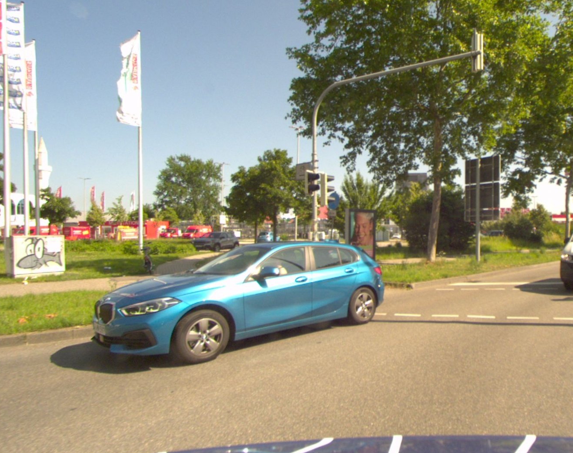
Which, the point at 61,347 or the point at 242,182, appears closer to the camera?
the point at 61,347

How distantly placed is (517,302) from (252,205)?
20465 millimetres

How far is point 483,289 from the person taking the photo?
1041 cm

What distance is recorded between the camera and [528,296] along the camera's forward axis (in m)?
8.66

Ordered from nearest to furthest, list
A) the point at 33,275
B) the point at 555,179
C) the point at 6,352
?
the point at 6,352, the point at 33,275, the point at 555,179

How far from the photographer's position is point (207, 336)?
5.11 metres

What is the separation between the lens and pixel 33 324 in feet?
25.3

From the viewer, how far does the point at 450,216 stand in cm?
2576

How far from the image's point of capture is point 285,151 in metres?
28.0

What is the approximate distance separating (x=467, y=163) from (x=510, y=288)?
8.75m

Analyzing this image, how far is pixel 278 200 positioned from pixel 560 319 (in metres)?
25.5

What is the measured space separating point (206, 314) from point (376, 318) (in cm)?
288

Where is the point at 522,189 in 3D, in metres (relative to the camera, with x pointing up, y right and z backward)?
(2.72, 16.56, -24.57)

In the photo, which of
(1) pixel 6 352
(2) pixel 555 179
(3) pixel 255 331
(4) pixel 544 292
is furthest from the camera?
(2) pixel 555 179

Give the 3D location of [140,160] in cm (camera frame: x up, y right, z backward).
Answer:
(339, -707, -2385)

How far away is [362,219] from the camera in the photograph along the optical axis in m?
14.5

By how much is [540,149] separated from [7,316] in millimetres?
29430

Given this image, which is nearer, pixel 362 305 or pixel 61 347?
pixel 362 305

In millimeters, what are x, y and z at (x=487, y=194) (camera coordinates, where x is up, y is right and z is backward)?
(1484, 9120, -16217)

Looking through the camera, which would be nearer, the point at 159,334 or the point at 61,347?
the point at 159,334

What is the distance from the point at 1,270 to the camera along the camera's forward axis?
1616cm

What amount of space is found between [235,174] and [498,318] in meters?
23.2

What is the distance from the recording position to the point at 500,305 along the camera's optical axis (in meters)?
7.93
